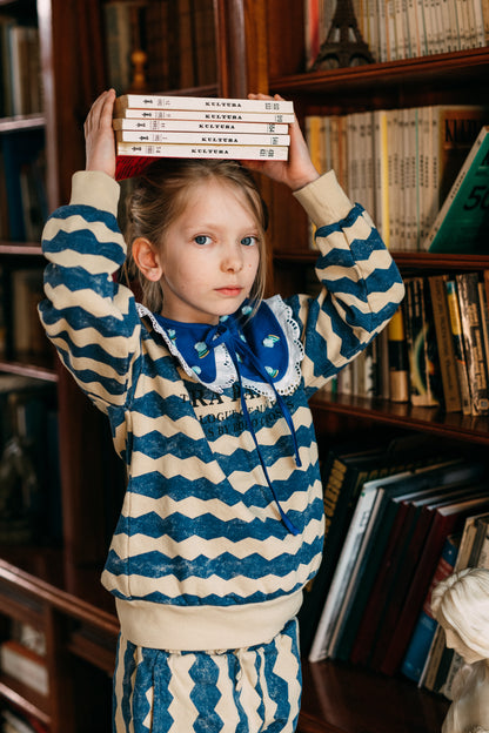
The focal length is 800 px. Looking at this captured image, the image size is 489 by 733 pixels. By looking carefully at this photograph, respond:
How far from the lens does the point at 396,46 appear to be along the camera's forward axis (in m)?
1.40

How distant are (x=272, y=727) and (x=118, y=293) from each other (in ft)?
2.12

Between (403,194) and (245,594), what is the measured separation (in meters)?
0.76

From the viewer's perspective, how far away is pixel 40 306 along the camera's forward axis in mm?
1032

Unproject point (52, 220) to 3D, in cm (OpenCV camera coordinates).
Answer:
(-24, -18, 100)

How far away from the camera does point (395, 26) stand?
4.57ft

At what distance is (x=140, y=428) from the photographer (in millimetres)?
1089

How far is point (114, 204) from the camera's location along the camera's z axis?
1.02 metres

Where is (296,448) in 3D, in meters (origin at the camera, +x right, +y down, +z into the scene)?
(0.07, 0.12, 1.13)

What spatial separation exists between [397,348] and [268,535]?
0.49 m

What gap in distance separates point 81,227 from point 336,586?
859 mm

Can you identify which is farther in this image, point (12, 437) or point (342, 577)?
point (12, 437)

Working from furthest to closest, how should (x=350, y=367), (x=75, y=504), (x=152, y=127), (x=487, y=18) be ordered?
1. (x=75, y=504)
2. (x=350, y=367)
3. (x=487, y=18)
4. (x=152, y=127)

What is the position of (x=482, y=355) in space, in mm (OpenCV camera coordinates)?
(393, -18, 1315)

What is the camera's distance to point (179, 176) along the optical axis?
1.11 meters

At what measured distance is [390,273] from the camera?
1192mm

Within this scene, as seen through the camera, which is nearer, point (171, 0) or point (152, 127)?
point (152, 127)

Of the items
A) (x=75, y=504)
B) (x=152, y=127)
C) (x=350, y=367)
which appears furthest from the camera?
(x=75, y=504)

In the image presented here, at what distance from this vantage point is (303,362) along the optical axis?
1233mm

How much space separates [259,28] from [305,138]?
214 millimetres

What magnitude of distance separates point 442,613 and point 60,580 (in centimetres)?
110

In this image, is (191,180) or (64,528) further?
(64,528)

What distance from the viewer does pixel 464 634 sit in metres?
1.02
